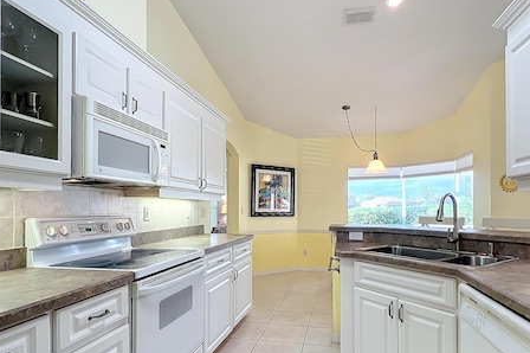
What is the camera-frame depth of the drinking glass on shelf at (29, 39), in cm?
141.5
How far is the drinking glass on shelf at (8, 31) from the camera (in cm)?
129.4
